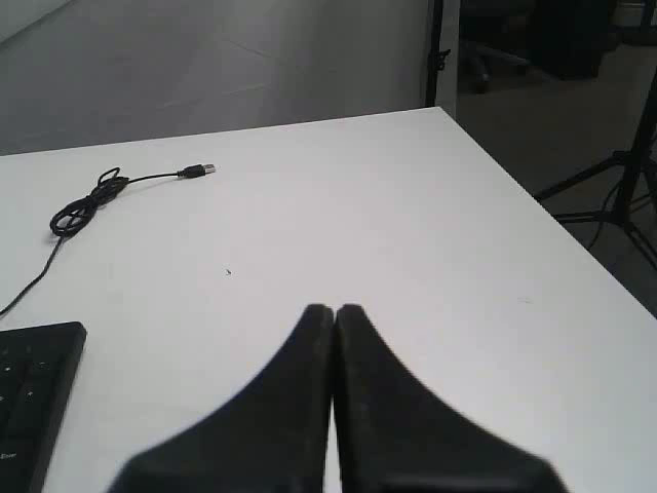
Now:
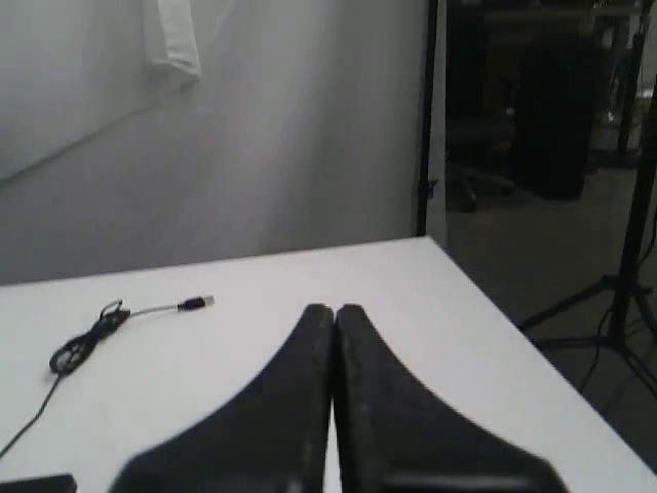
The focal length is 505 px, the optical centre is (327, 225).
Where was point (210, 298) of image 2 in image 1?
[211, 167]
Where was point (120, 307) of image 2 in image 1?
[118, 174]
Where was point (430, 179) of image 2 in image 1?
[442, 49]
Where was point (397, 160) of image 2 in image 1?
[407, 26]
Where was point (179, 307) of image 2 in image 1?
[179, 175]
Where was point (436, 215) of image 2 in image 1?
[447, 87]
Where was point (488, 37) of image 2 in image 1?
out of view
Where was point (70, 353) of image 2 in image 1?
[70, 217]
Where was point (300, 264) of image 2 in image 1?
[302, 133]
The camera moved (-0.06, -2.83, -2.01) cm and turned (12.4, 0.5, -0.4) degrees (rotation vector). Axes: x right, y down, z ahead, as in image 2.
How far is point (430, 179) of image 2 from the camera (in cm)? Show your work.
Match in image 1: (442, 49)
Lens distortion: small
Corrected for the turn = (442, 49) rotated by (-12.4, -0.5, 0.4) degrees = (433, 166)
Shift in y = 166 - 179 = -13 px
Pixels from centre = 166 - 225 = -59 px
Depth = (focal length * move down - pixels from centre * move ahead) / shift = (505 * (-2.83) - (-59) * (-2.01)) / (-13) = (-1429.15 - 118.59) / (-13) = -1547.74 / (-13) = 119.1 cm
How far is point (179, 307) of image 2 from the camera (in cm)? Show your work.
Match in image 1: (179, 175)
Lens distortion: small
Corrected for the turn = (179, 175) rotated by (-12.4, -0.5, 0.4) degrees = (174, 284)
Shift in y = 284 - 307 = -23 px
Pixels from centre = 284 - 225 = 59 px
Depth = (focal length * move down - pixels from centre * move ahead) / shift = (505 * (-2.83) - 59 * (-2.01)) / (-23) = (-1429.15 - (-118.59)) / (-23) = -1310.56 / (-23) = 57.0 cm
